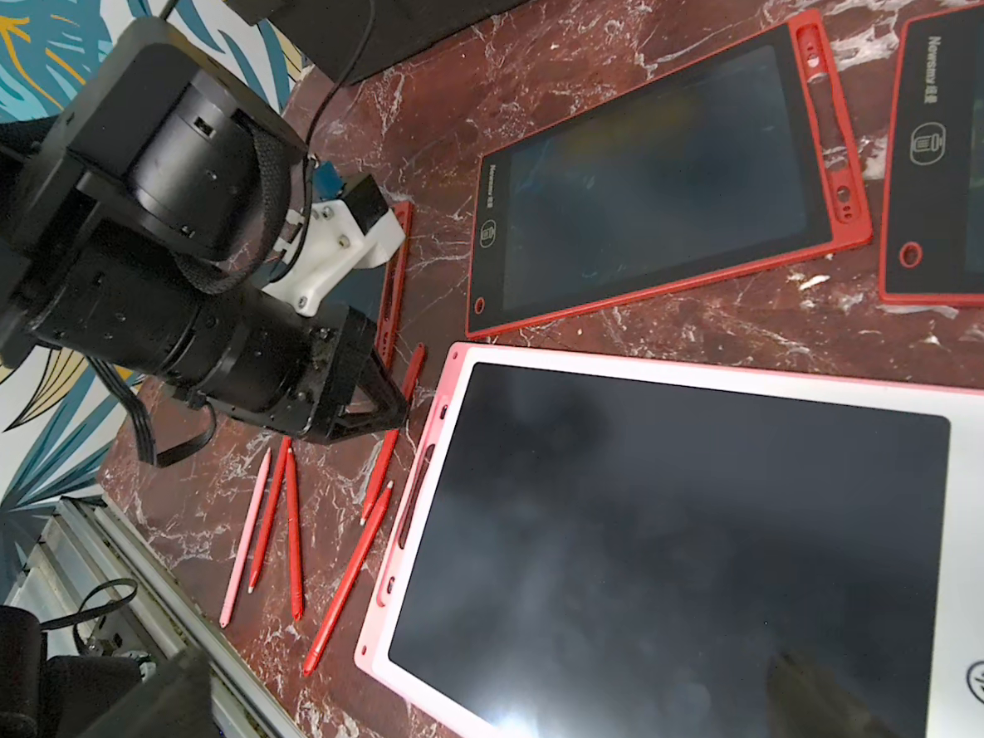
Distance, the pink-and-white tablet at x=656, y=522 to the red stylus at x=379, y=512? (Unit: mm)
176 mm
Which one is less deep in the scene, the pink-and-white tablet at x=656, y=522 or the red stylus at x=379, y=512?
The pink-and-white tablet
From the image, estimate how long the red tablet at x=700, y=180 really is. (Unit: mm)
225 mm
